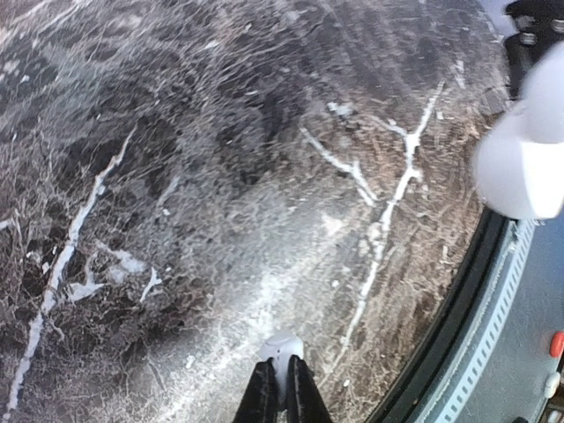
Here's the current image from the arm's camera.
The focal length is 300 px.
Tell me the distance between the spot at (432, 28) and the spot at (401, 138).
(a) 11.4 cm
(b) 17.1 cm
b
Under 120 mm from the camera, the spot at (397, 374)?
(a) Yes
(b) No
b
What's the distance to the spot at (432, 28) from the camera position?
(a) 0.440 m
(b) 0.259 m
b
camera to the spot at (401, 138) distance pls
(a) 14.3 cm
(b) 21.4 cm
b
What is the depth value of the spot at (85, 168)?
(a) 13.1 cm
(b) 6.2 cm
a
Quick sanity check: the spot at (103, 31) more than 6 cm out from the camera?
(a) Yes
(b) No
a
